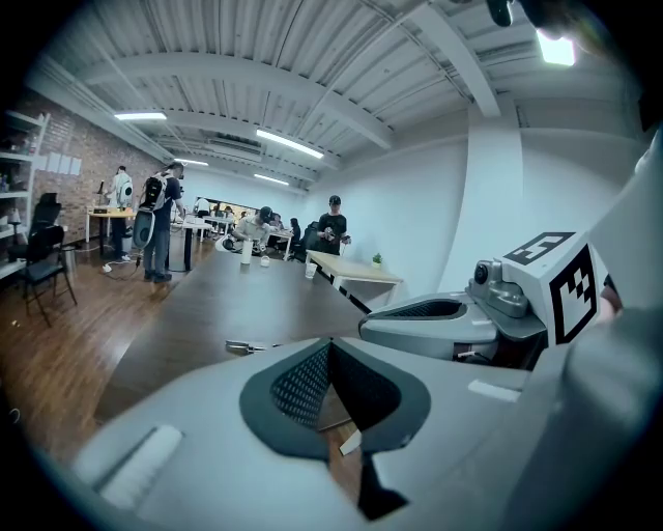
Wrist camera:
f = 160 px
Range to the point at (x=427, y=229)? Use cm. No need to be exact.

The camera is 169cm from the point at (x=427, y=229).

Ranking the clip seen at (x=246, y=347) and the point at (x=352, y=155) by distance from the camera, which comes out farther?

The farther one is the point at (x=352, y=155).

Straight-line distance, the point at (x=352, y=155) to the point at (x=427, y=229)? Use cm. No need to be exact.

I'd say 269cm.

